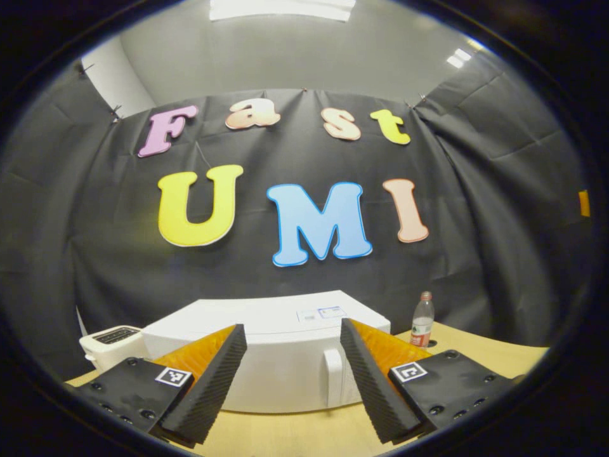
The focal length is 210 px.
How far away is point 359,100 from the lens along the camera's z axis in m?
1.006

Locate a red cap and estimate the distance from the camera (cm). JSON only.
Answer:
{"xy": [427, 296], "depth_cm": 45.6}

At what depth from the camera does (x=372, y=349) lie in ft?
0.310

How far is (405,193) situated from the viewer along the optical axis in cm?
81.9

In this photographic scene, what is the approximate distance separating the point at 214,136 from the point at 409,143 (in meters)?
1.022

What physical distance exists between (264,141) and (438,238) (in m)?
0.896

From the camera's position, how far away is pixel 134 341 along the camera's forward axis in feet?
0.643

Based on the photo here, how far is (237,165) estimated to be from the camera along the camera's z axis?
723 millimetres

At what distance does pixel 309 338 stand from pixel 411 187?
861mm

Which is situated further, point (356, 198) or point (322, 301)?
point (356, 198)

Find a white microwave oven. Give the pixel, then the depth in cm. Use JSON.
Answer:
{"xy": [274, 355], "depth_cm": 23.8}

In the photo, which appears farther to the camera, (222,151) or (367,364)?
(222,151)

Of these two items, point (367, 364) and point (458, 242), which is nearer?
point (367, 364)

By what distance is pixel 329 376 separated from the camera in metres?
0.220

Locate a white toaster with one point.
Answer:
(111, 343)

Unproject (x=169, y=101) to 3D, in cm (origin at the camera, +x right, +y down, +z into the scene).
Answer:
(-163.8, -185.0, 162.1)

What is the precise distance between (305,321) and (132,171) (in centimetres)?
95.4

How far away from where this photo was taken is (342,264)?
68.4 cm

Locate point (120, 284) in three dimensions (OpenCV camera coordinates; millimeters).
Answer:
(-683, 241, 498)

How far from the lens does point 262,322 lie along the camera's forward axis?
1.075ft
